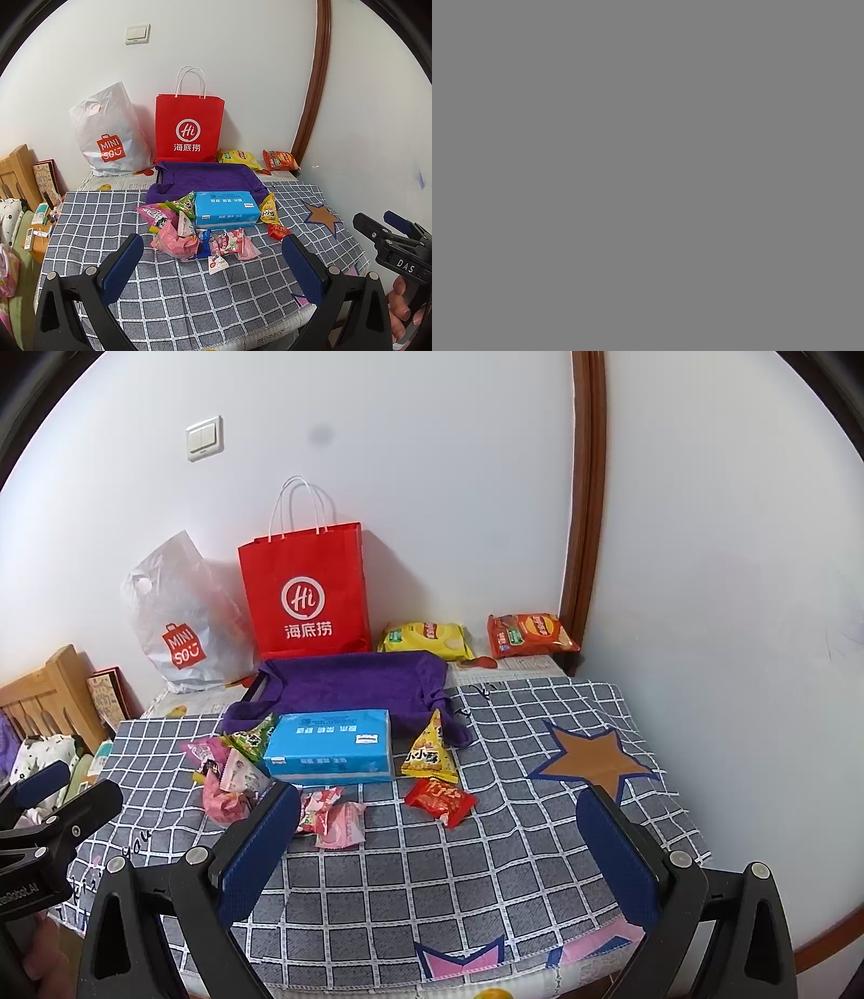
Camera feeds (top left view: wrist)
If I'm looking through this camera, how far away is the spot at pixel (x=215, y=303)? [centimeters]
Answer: Around 24.3cm.
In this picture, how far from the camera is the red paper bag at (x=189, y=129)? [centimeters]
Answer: That's 54.5cm.
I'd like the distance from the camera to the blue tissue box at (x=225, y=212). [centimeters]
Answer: It's about 37.2cm away.
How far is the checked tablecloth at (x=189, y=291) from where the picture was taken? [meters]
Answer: It's about 0.257m away.
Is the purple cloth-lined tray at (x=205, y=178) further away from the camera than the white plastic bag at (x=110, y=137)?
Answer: yep
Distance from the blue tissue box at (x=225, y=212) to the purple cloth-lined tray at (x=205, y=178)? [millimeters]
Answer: ~234mm
